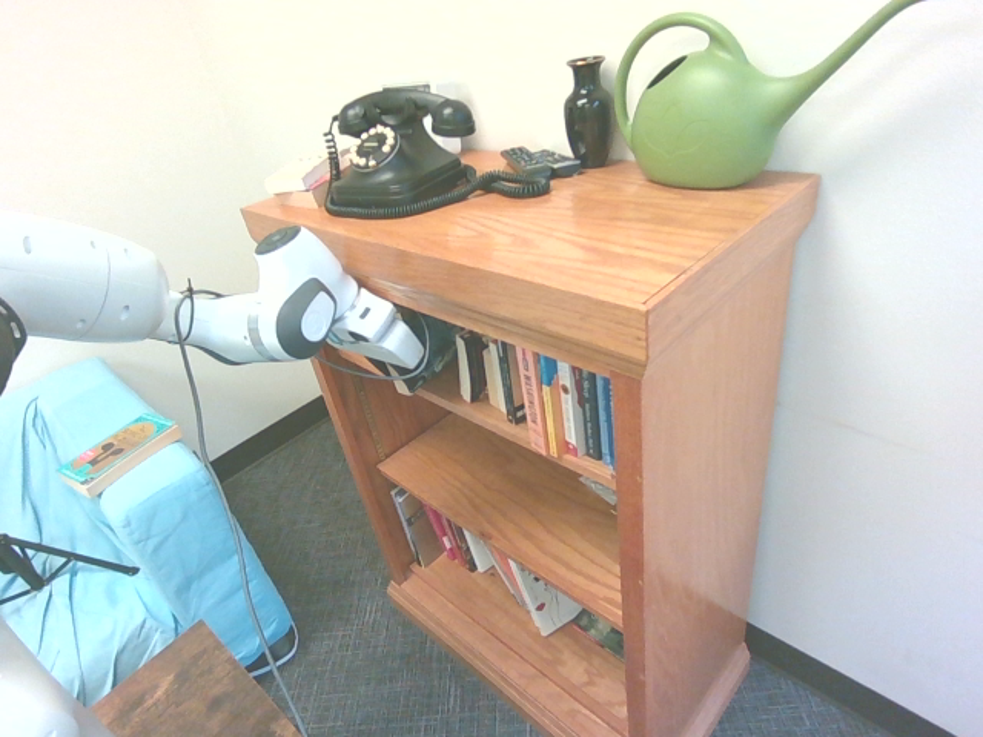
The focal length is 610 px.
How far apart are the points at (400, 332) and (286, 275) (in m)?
0.178
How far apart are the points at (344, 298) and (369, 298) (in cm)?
4.1
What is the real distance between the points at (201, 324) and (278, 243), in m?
0.143
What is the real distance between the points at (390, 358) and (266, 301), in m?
0.214
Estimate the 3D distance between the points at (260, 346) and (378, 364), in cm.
25.6
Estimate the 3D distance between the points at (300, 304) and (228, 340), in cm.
11.7
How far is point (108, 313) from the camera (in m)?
0.554
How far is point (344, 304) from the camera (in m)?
0.847
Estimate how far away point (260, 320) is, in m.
0.754
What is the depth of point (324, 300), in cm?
78.6
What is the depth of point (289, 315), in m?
0.748
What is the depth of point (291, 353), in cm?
76.3
